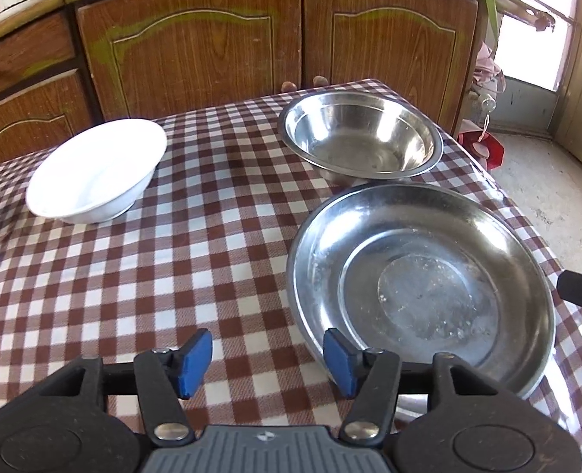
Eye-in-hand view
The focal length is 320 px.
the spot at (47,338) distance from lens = 0.190 m
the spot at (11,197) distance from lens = 0.308 m
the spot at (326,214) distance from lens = 0.251 m
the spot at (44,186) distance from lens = 0.249 m
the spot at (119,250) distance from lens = 0.254 m
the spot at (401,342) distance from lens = 0.202 m
